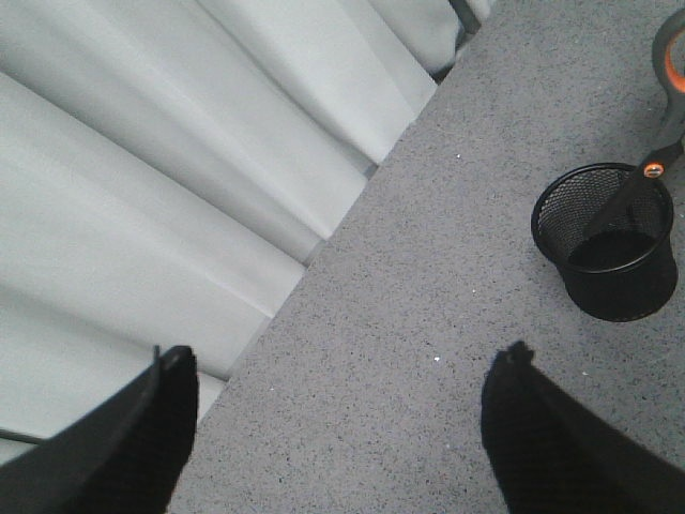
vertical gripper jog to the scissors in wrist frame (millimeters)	up 8
